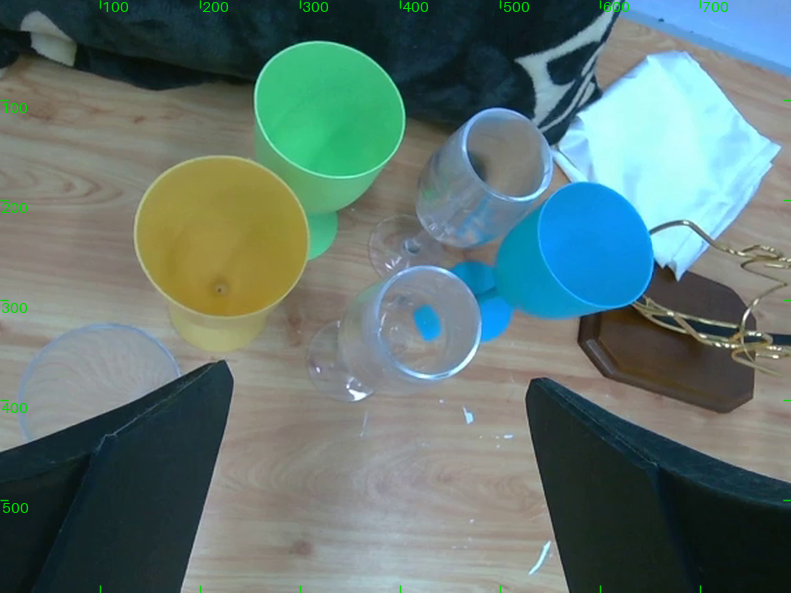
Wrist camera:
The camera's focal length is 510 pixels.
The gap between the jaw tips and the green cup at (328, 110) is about 244 mm.
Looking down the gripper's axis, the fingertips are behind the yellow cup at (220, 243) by 165 mm.
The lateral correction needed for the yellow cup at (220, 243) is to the left.
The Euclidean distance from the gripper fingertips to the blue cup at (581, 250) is 259 mm.
